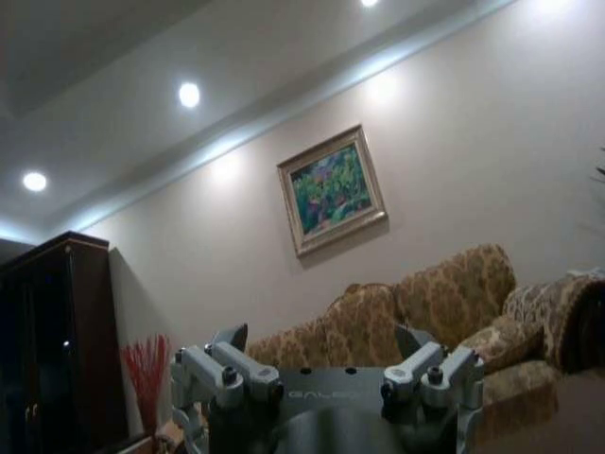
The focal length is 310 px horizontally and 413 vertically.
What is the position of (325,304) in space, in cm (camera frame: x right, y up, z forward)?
(17.3, -44.2, 253.5)

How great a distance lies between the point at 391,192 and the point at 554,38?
160.5 centimetres

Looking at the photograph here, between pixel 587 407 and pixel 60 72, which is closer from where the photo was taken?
pixel 587 407

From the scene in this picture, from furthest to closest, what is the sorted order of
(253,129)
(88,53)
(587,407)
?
(253,129) → (88,53) → (587,407)

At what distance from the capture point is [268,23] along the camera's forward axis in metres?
2.277

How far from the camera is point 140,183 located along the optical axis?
3073 millimetres

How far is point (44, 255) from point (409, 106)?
3.300 m

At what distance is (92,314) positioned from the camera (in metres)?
2.670

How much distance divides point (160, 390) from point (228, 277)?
36.61 inches

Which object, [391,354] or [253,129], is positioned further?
[253,129]

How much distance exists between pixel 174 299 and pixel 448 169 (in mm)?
2540

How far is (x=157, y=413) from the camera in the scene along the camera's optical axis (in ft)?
8.498

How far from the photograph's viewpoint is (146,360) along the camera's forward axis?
2.656 m

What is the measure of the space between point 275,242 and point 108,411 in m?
1.777

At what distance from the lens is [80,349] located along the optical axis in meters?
2.493

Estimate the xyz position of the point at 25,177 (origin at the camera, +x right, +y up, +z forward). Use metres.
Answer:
(-2.430, 0.359, 2.666)

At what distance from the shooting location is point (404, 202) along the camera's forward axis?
253.5cm

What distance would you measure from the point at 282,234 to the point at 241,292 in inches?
20.67

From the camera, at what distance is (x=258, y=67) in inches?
101.18

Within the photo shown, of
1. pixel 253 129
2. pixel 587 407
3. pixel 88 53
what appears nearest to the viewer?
pixel 587 407

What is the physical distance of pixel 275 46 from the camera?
2.464 meters

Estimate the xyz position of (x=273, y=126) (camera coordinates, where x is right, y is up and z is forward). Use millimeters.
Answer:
(-291, 748, 2889)
